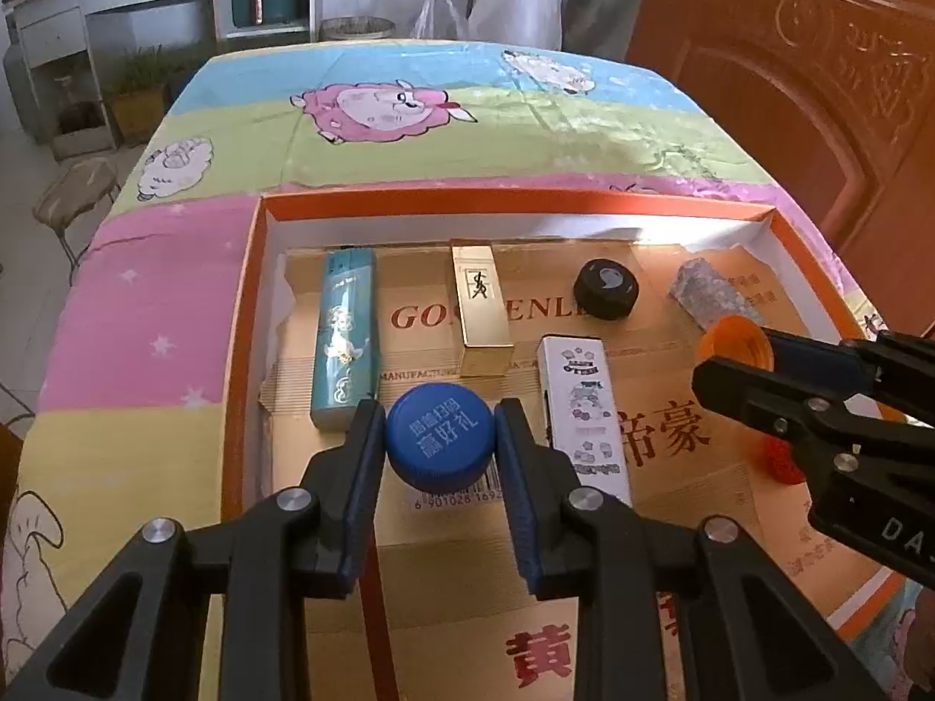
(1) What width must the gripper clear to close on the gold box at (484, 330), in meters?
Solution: 0.018 meters
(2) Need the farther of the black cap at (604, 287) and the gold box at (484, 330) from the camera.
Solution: The black cap
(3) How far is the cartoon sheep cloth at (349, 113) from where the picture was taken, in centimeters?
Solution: 30.8 centimeters
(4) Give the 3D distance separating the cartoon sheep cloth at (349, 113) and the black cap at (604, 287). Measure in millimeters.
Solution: 222 millimeters
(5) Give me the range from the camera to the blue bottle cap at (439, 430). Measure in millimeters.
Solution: 114 millimeters
